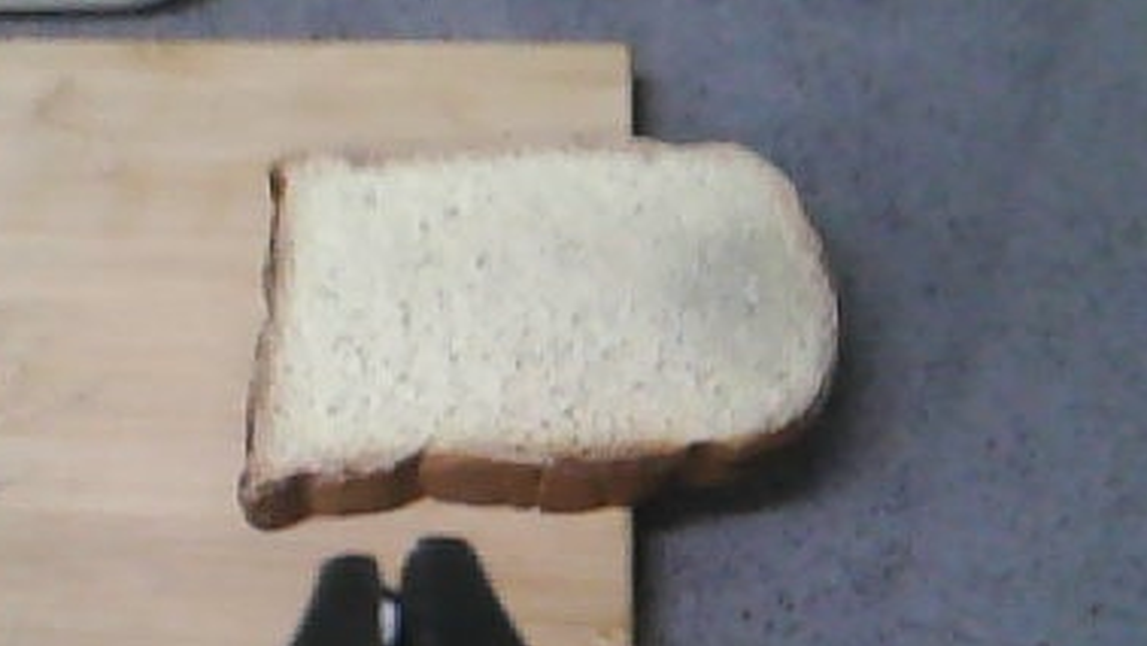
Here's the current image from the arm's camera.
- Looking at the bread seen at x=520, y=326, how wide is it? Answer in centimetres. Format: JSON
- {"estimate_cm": 13.5}
